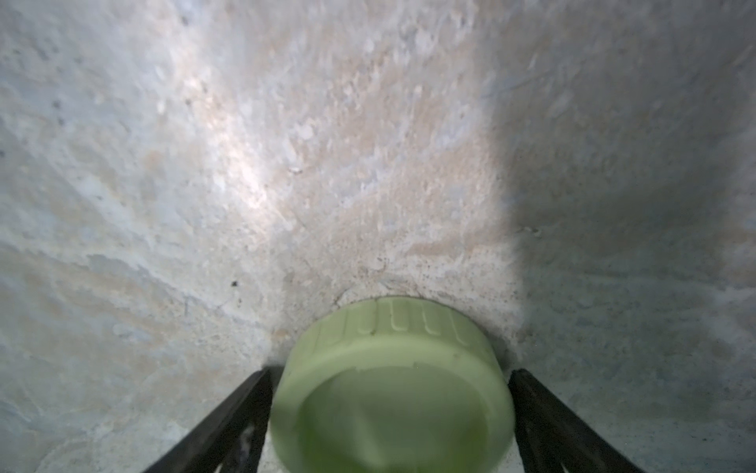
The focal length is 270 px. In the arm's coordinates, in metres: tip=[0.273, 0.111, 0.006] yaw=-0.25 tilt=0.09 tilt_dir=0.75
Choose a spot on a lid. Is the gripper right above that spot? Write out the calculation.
Lid: at (392, 398)
Going straight down, the gripper lands at: (386, 385)
Offset right in the image ≈ 0.001 m
Offset up in the image ≈ 0.003 m
Image right, in the arm's axes = (cos(yaw), sin(yaw)) = (cos(-0.25), sin(-0.25)) = (0.969, -0.247)
Image up, in the arm's axes = (-sin(yaw), cos(yaw)) = (0.247, 0.969)
Move = offset right × image right + offset up × image up = 0.001 × (0.969, -0.247) + 0.003 × (0.247, 0.969) = (0.002, 0.003) m
Goal = tip + move = (0.273, 0.111) + (0.002, 0.003) = (0.275, 0.114) m
Distance to move = √(0.002² + 0.003²) = 0.004 m
Lined up (within 0.02 m)? 0.004 < 0.02, so yes
